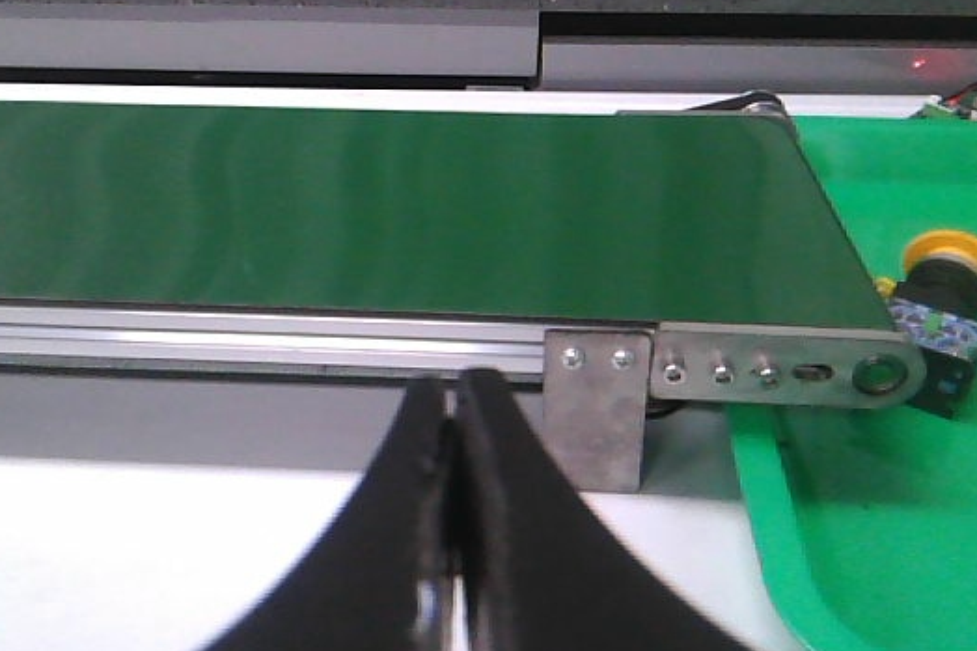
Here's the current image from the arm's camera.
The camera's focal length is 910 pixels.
Before I do anything, I need to know how wide the metal bracket seen at <595, 368> is. [cm]
3.2 centimetres

